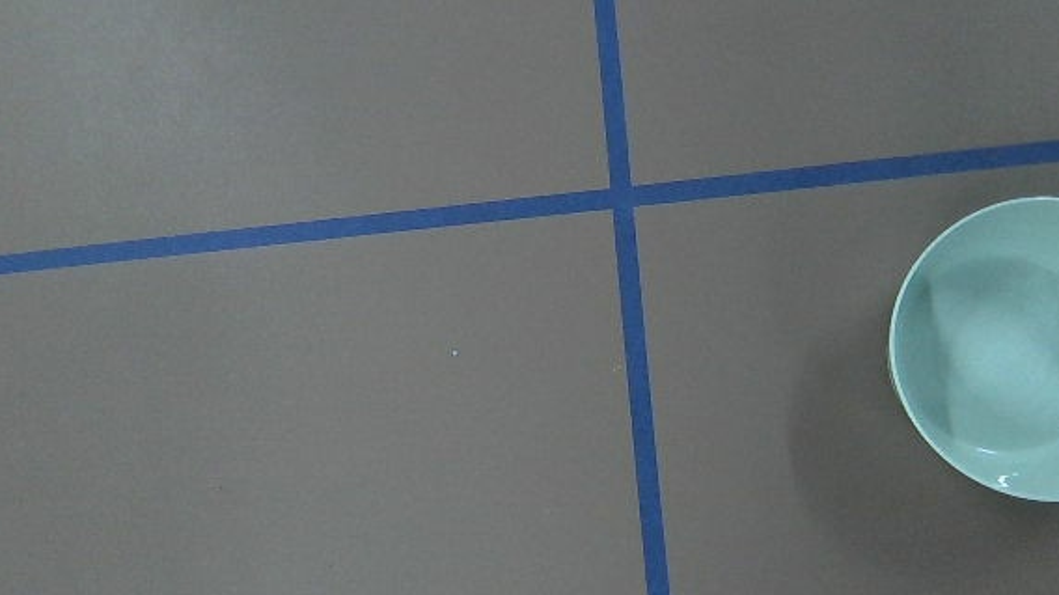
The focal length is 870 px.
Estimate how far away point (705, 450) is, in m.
0.399
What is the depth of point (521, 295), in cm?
41.9
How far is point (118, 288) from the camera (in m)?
0.453
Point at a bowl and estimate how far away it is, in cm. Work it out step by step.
Position in the image: (1002, 327)
Edges: (1002, 204), (1002, 491)
Span in the image = 491 - 204 = 287 px
True span ≈ 12.3 cm
Depth = focal length * true span / span in the image = 870 * 12.3 / 287 = 37.3 cm
